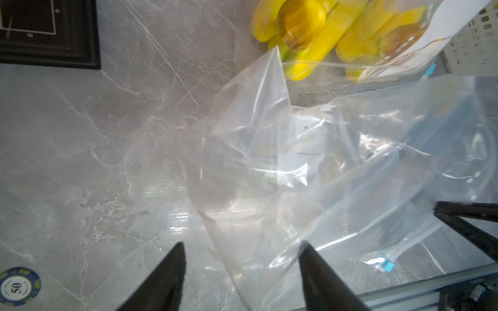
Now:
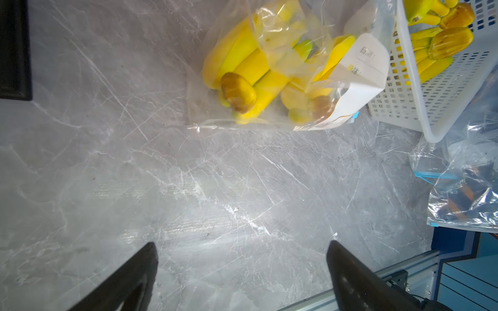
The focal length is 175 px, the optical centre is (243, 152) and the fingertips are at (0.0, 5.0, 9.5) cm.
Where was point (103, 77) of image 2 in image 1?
[157, 43]
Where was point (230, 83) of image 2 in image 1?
[293, 5]
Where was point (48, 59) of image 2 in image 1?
[112, 29]
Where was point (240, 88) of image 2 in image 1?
[306, 7]
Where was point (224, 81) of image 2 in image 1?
[285, 7]
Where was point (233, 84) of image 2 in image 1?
[296, 5]
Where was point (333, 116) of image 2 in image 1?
[422, 42]
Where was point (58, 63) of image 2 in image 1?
[120, 33]
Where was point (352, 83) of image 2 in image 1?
out of view
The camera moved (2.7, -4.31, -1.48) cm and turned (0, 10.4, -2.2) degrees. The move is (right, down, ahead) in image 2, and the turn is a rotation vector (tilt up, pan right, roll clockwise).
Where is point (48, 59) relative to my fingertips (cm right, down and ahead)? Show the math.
In image 1: (112, 29)
Lens distortion: small
Without the rotation = (112, 29) rotated by (0, -10.4, 2.2) degrees = (60, 1)
Parallax in y = 1 - 59 = -58 px
Pixels from centre = 1 - 152 = -151 px
Depth = (focal length * move down - pixels from centre * move ahead) / parallax = (175 * (-4.31) - (-151) * (-1.48)) / (-58) = (-754.25 - 223.48) / (-58) = -977.73 / (-58) = 16.9 cm
Right of the camera ~ -19.0 cm
Down from the camera ~ -8.6 cm
From the fingertips = (right, down, depth) - fingertips = (-19.0, -8.6, 16.9) - (0.0, 5.0, 9.5) = (-19.0, -13.6, 7.4) cm
Would closing now pinch that exact spot? no
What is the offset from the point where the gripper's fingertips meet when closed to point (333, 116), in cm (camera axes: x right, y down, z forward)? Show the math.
In image 1: (422, 42)
Lens distortion: small
Without the rotation = (422, 42) rotated by (0, -10.4, 2.2) degrees = (370, 63)
Parallax in y = 63 - 116 = -53 px
Pixels from centre = 63 - 152 = -89 px
Depth = (focal length * move down - pixels from centre * move ahead) / parallax = (175 * (-4.31) - (-89) * (-1.48)) / (-53) = (-754.25 - 131.72) / (-53) = -885.97 / (-53) = 16.7 cm
Right of the camera ~ 8.6 cm
Down from the camera ~ -3.2 cm
From the fingertips = (right, down, depth) - fingertips = (8.6, -3.2, 16.7) - (0.0, 5.0, 9.5) = (8.6, -8.2, 7.2) cm
Would closing now pinch that exact spot? no
